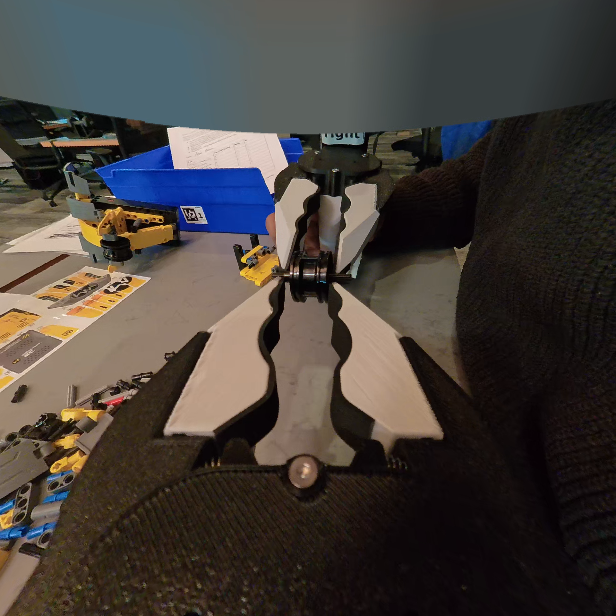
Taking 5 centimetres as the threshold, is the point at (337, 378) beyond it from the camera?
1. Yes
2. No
1
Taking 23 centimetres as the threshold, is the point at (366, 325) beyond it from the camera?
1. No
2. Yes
1
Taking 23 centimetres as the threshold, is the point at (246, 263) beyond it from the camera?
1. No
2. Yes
2
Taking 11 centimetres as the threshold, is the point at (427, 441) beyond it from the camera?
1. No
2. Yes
1
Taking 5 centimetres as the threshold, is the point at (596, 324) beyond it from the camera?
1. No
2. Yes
2
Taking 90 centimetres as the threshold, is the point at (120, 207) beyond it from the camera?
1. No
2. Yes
1
